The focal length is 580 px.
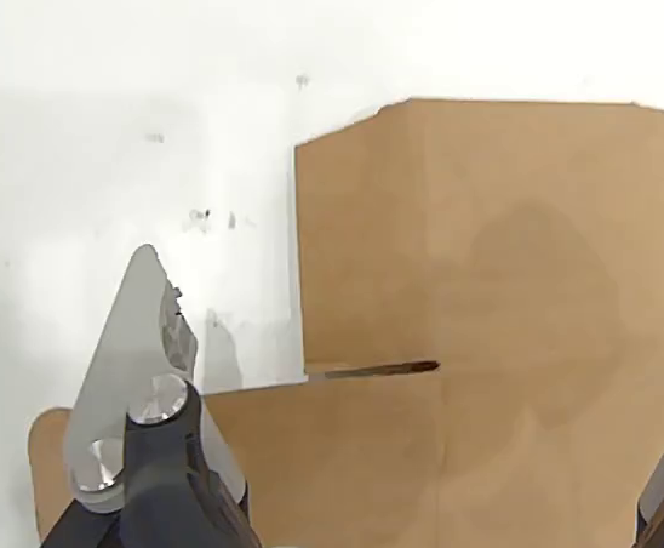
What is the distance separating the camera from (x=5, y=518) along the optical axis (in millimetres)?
167

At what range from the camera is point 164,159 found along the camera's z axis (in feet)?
0.600

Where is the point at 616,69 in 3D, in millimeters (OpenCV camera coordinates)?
(107, -79, 207)

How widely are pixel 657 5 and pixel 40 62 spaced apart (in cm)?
22.4

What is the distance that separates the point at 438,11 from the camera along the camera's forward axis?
200 millimetres

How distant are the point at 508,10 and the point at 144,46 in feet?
0.405

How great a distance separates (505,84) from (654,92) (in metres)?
0.066

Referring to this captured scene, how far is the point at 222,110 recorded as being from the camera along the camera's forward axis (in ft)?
0.612

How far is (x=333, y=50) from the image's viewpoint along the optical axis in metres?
0.194

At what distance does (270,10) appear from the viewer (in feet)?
0.633

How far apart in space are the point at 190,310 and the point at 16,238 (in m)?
0.048

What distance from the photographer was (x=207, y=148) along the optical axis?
18.5 centimetres

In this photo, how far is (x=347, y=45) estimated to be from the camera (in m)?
0.194

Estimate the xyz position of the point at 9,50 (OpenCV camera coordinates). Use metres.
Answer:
(-0.091, -0.063, 0.182)
